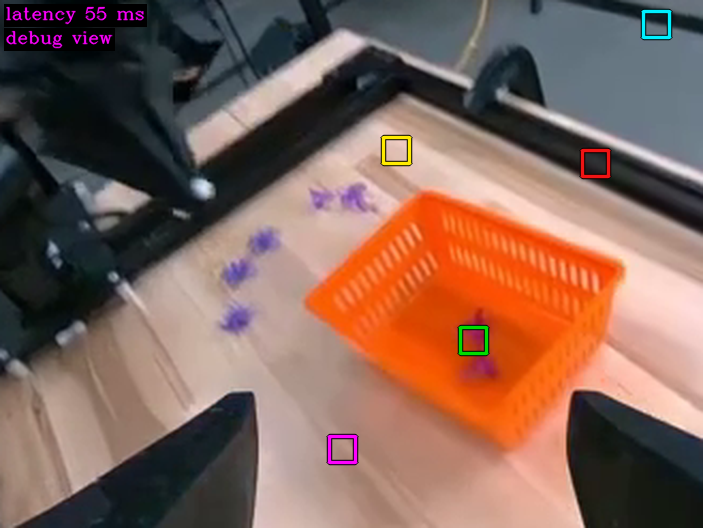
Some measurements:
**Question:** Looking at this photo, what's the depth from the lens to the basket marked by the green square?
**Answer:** ~42.0 centimeters

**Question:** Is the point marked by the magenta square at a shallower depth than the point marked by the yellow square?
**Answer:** yes

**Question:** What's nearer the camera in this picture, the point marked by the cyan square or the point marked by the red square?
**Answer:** the point marked by the red square

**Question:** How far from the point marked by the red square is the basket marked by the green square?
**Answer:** ~16.1 centimeters

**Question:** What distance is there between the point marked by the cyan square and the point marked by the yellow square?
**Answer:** ~181.0 centimeters

